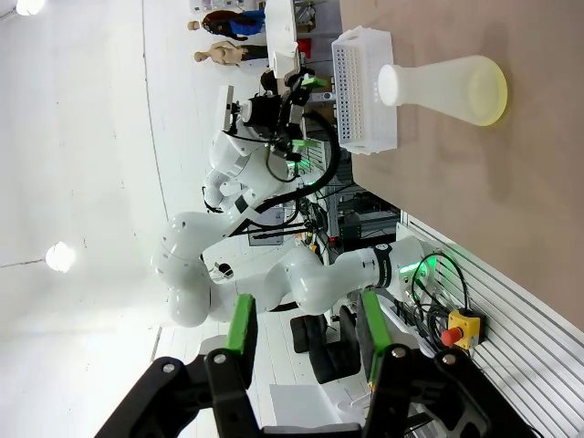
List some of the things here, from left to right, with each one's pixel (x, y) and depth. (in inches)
black office chair: [340, 359], 88.0 in
white plastic basket: [367, 125], 33.1 in
plastic flask: [473, 89], 13.3 in

